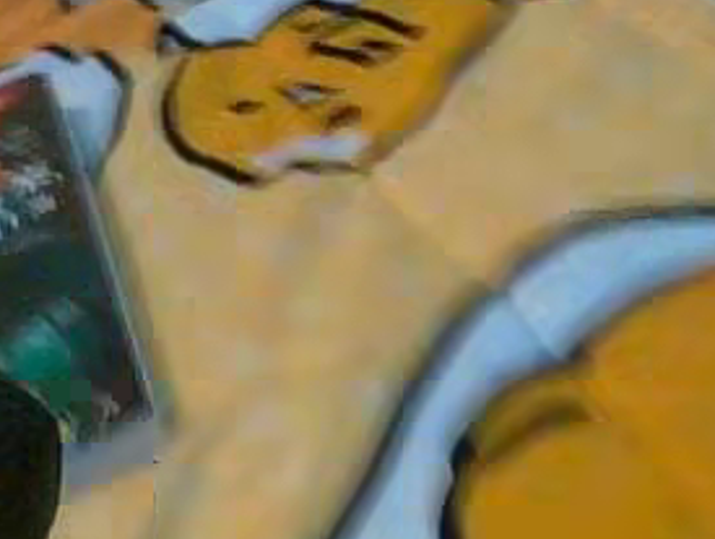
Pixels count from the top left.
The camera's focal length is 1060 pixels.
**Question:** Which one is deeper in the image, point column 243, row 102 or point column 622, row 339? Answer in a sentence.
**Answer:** I'd go with point column 243, row 102.

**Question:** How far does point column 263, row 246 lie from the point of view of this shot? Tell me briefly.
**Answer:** 13 inches, roughly.

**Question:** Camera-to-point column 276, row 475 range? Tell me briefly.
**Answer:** Close to 10 inches.

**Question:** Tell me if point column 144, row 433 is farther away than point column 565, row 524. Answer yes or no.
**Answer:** Yes.

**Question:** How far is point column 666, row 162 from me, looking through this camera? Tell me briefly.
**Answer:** Around 12 inches.

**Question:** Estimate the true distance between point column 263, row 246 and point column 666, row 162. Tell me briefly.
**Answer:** Approximately 5 inches.

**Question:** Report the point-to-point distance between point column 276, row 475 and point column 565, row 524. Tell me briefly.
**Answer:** approx 3 inches

